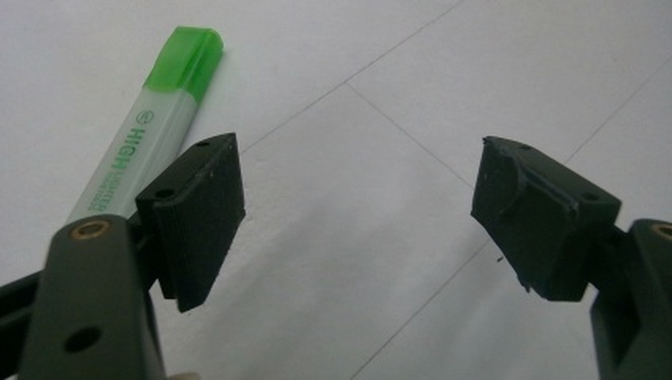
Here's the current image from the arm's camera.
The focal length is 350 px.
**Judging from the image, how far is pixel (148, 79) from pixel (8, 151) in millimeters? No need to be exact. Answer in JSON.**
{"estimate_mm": 71}

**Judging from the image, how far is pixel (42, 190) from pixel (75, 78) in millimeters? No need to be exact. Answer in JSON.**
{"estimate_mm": 64}

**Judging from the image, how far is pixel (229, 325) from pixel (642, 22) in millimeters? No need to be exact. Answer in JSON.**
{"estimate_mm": 230}

